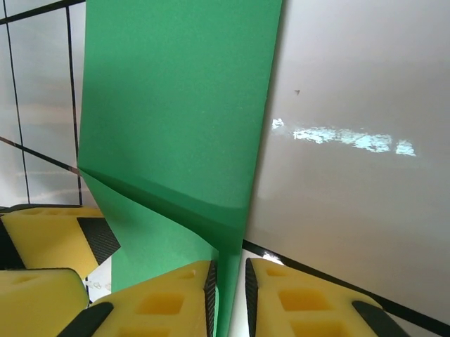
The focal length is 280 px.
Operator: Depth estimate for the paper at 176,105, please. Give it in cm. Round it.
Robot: 12
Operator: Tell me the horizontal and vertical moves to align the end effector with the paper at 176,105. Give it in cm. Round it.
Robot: 2 to the left, 5 up
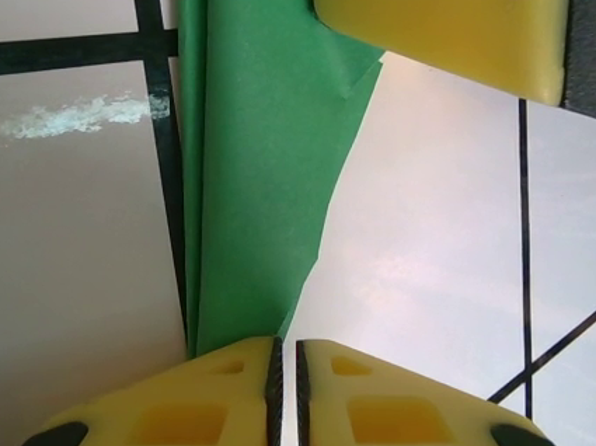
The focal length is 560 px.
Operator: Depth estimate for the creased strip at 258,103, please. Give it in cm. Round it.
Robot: 9
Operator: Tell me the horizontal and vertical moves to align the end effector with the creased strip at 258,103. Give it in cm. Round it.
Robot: 1 to the left, 4 up
